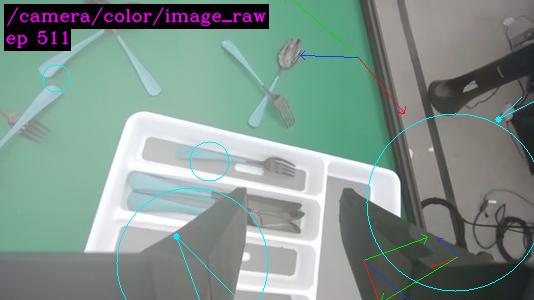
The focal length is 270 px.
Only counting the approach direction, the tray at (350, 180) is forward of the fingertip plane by 286 millimetres.
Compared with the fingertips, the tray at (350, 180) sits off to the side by 119 millimetres right.
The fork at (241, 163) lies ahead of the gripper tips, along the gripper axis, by 251 millimetres.
